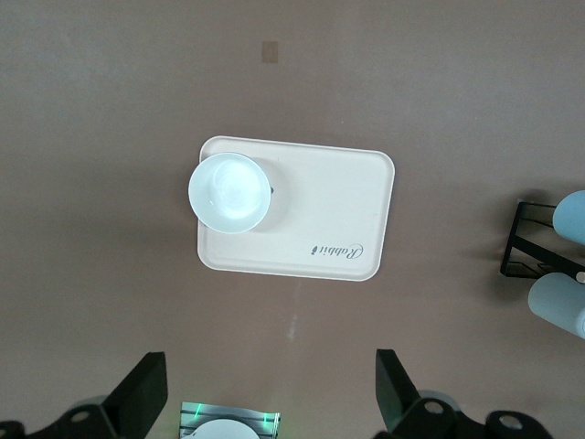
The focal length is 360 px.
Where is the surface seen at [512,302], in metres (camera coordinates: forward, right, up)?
(0.633, 0.391, -0.142)

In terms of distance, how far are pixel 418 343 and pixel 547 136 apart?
0.41 meters

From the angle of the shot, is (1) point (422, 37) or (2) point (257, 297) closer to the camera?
(1) point (422, 37)

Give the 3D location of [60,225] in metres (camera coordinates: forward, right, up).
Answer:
(0.580, -0.388, -0.003)

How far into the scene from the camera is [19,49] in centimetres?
51.2

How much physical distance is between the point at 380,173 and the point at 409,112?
10.1 centimetres

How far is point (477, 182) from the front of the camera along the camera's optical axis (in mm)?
576

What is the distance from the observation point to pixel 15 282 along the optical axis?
0.60m

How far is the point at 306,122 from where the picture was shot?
0.55m

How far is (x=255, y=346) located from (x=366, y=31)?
0.55 metres

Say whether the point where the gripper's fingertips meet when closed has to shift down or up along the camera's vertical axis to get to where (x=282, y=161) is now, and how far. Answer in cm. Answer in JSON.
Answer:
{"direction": "up", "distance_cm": 16.0}

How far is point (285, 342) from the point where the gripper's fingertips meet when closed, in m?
0.51

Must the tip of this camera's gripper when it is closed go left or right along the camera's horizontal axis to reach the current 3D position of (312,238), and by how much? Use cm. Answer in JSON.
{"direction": "right", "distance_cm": 3.8}

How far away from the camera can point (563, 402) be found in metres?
0.69

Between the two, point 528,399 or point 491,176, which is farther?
point 528,399

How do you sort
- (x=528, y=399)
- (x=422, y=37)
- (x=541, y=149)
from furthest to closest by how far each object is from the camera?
1. (x=528, y=399)
2. (x=541, y=149)
3. (x=422, y=37)

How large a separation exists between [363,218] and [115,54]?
45.1 centimetres

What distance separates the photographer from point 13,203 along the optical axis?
56.9 centimetres

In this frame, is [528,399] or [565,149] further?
[528,399]

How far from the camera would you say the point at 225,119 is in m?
0.54

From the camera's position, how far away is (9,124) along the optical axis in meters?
0.54

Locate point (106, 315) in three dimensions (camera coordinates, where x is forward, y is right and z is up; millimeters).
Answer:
(625, -336, -164)

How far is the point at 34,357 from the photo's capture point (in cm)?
64.4

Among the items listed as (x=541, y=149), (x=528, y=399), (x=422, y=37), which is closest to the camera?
(x=422, y=37)

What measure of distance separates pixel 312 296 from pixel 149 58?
0.46 m

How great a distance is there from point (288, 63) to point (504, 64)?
325 mm

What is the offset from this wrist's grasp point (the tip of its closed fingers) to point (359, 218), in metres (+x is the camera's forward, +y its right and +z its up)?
(0.421, 0.116, 0.071)
